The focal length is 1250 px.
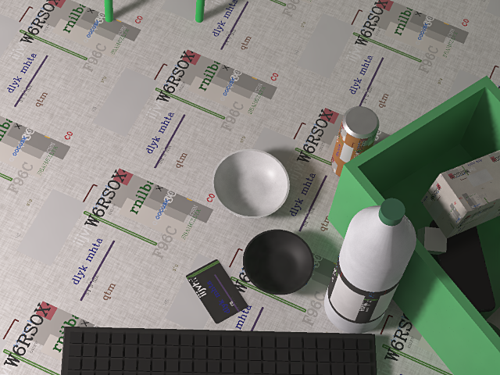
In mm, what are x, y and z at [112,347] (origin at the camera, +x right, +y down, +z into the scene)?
(-189, 219, 1719)

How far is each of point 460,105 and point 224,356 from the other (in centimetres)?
48.5

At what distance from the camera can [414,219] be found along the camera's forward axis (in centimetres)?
186.0

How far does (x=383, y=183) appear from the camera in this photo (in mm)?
1841

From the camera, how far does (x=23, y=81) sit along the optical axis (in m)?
1.920

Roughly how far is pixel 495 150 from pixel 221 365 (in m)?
0.515

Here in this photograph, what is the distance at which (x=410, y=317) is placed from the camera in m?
1.780

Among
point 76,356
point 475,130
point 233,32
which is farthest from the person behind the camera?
point 233,32

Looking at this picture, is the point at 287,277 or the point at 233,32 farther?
the point at 233,32

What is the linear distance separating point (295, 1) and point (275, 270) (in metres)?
0.478

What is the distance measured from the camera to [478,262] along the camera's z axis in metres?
1.790

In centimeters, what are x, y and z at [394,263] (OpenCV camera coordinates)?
(18.1, 9.5, 156.5)

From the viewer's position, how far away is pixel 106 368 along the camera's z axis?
1.705 metres

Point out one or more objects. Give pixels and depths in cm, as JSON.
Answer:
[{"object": "cube", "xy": [432, 240], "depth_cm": 175.1}, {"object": "bowl", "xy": [278, 262], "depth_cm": 181.0}]

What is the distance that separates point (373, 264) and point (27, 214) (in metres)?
0.544

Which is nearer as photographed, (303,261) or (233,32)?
(303,261)

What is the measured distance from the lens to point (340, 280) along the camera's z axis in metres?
1.666

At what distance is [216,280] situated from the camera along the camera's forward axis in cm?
179.3
